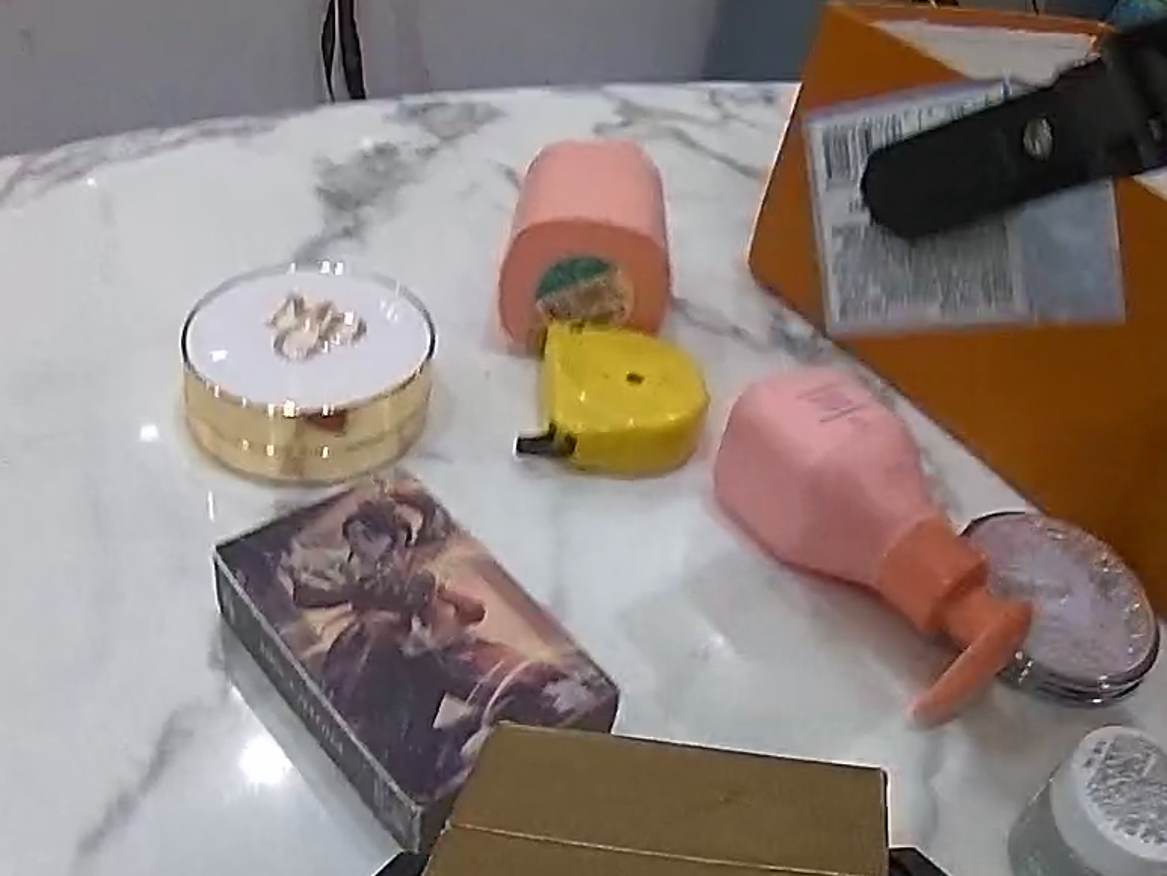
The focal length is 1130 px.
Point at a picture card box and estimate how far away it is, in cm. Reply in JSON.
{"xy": [415, 642], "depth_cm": 24.9}
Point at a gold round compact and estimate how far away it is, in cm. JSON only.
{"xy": [310, 370], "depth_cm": 29.9}
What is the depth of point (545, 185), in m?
0.352
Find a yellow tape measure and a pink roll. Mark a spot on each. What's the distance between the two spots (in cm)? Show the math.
Yellow tape measure: pixel (627, 400), depth ≈ 33.1 cm
Pink roll: pixel (589, 242), depth ≈ 33.9 cm
Difference in the image plane ≈ 5.4 cm
Depth difference = 33.9 - 33.1 = 0.8 cm
Total distance = sqrt(difference in the image plane^2 + depth difference^2) = sqrt(5.4^2 + 0.8^2) = 5.5 cm
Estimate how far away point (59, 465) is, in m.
0.292
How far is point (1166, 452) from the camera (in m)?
0.329
